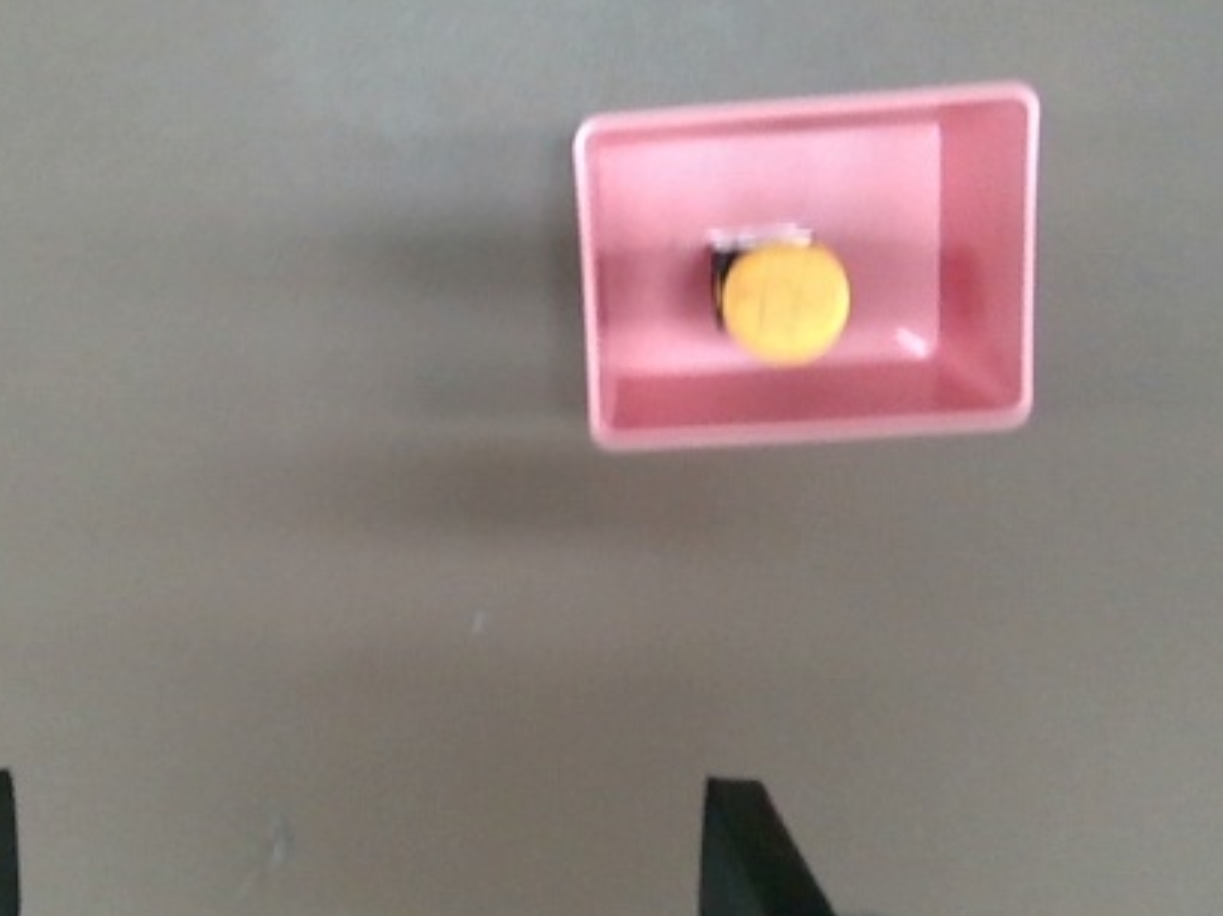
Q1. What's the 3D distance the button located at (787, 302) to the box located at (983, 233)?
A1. 4 in

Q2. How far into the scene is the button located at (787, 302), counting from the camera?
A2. 14 in

